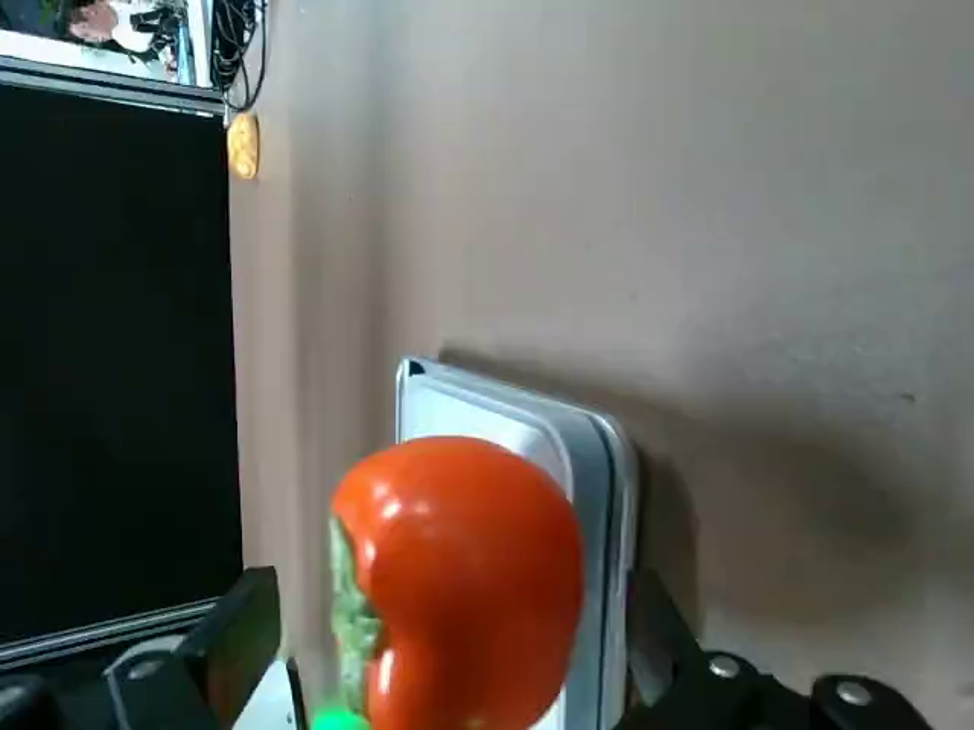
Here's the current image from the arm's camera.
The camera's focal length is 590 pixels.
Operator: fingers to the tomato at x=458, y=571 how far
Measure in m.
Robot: 0.017 m
